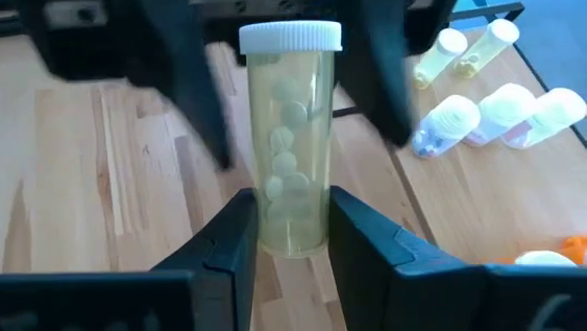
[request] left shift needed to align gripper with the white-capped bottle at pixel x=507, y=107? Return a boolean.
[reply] false
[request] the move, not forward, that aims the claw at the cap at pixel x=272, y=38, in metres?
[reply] 0.007 meters to the left, then 0.050 meters up
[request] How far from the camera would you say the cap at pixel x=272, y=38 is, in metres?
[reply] 0.087 meters
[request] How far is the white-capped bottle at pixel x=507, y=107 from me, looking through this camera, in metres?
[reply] 0.279 meters
